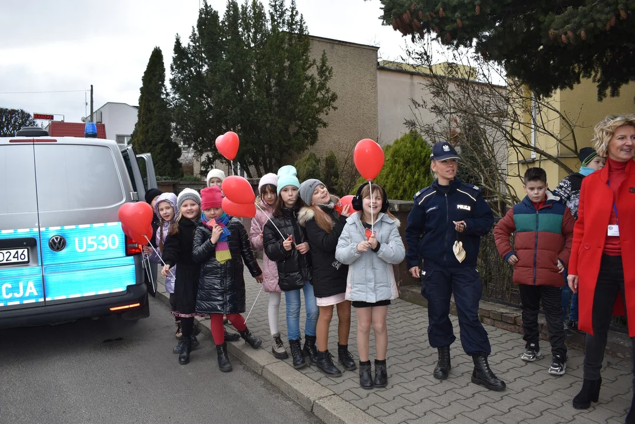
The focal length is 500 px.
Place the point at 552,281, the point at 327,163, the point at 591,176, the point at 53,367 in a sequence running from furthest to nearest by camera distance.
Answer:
the point at 327,163, the point at 53,367, the point at 552,281, the point at 591,176

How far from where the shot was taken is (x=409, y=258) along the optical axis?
4.13 metres

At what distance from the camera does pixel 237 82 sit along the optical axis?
48.7ft

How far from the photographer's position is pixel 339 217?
429 cm

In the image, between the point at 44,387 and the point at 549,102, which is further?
the point at 549,102

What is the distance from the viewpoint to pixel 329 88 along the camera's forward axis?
1859 centimetres

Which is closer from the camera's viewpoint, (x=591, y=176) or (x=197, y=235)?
(x=591, y=176)

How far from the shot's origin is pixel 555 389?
3764 mm

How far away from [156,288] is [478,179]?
5274 millimetres

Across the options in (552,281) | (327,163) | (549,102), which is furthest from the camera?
(327,163)

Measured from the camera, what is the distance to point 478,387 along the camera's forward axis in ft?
12.7

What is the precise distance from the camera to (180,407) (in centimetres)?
393

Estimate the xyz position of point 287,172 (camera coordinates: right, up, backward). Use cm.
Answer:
(-27, 36, -459)

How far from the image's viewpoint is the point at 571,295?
494 centimetres

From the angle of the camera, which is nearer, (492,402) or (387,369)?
(492,402)

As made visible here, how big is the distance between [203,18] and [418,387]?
14.2 m

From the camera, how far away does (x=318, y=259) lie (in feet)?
13.8

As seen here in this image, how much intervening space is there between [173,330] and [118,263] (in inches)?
52.6

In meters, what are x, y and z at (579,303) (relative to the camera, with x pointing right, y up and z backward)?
(1.76, -0.61, -3.39)

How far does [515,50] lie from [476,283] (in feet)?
7.85

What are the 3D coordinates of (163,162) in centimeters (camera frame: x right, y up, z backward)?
(-619, 200, -2028)

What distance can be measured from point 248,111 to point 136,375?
1088 centimetres

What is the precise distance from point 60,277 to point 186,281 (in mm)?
1266
